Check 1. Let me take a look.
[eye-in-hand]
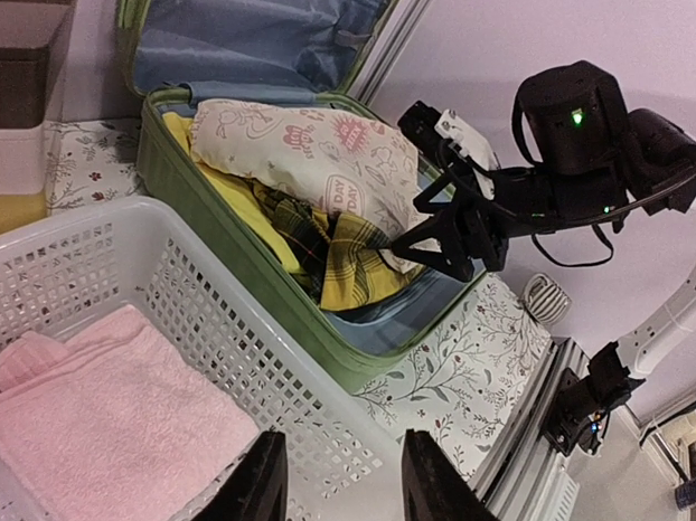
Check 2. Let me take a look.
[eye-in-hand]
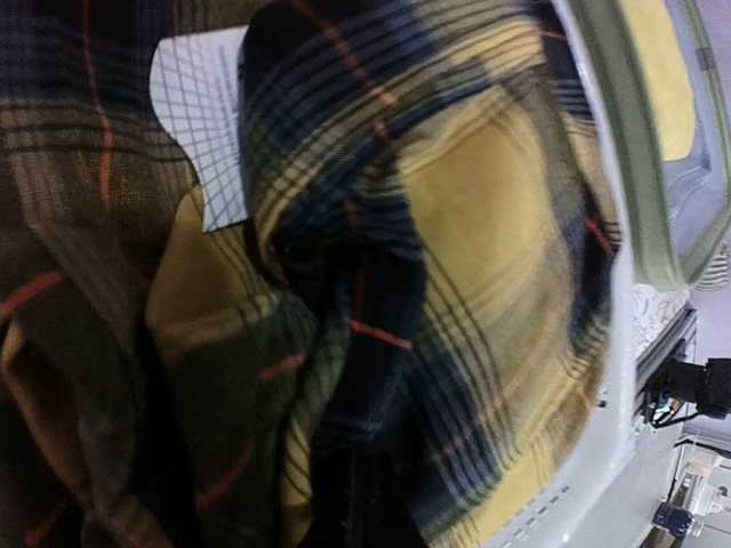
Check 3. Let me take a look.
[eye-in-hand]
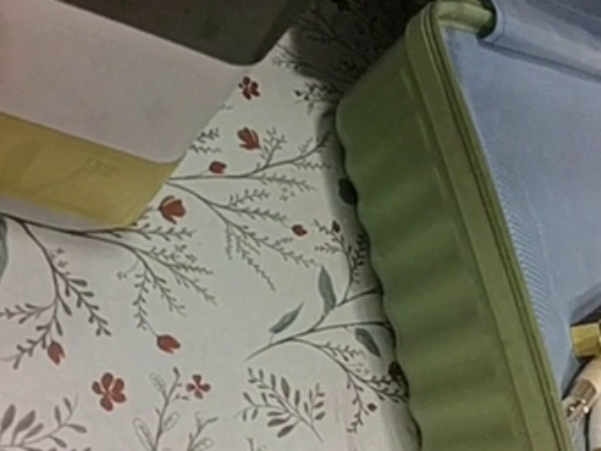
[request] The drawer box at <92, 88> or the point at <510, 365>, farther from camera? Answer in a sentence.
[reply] The more distant is the point at <510, 365>.
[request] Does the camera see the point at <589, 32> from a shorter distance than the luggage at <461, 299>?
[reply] No
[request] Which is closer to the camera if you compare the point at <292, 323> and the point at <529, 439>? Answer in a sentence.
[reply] The point at <529, 439> is closest.
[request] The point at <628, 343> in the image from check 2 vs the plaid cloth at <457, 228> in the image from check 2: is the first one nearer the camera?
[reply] No
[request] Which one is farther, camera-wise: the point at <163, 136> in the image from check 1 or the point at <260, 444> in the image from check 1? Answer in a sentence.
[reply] The point at <163, 136> in the image from check 1 is more distant.
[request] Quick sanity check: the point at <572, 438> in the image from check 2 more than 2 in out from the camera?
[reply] Yes
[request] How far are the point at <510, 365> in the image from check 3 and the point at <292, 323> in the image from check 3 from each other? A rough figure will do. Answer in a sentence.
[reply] It comes to 5 in.
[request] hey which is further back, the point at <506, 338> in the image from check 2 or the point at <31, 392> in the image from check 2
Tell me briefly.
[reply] The point at <506, 338> in the image from check 2.
